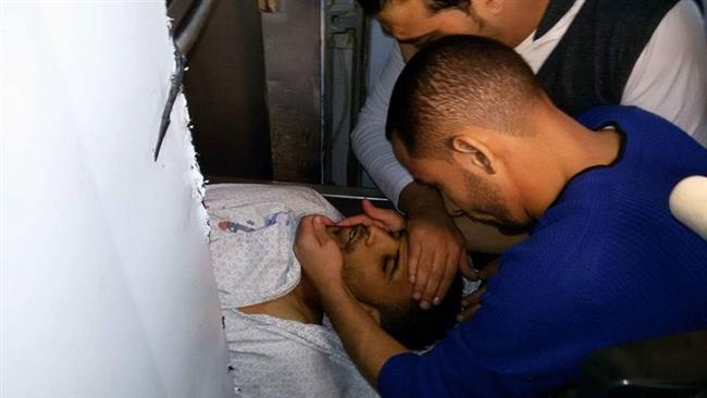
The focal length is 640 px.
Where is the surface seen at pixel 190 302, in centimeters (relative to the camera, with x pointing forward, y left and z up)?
(71, 18, -11)

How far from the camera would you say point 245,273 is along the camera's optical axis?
4.11 ft

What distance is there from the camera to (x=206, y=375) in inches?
31.8

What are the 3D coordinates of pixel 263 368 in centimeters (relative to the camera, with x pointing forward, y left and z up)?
(121, 17, -32)

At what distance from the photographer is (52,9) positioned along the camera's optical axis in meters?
0.38

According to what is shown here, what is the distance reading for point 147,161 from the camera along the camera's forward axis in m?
0.55

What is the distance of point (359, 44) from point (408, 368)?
45.9 inches

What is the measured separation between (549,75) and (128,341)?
858mm

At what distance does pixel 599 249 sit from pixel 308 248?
0.60 metres

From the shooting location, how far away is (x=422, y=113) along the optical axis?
2.90 feet

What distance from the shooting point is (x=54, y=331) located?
0.43m

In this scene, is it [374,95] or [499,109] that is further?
[374,95]

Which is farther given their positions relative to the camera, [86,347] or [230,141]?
[230,141]

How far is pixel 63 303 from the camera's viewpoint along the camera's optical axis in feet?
1.43

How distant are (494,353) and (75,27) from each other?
0.67 metres

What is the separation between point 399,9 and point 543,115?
31cm

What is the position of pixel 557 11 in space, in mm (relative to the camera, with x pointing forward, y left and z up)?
(1068, -339, 312)

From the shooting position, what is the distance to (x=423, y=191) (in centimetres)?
136

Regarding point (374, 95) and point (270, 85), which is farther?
point (270, 85)

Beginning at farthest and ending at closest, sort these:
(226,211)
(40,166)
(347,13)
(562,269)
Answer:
(347,13), (226,211), (562,269), (40,166)

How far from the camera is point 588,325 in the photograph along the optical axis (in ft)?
2.60

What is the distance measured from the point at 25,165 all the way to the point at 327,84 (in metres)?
1.55

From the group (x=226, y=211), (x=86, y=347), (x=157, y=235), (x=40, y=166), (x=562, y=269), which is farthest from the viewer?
(x=226, y=211)
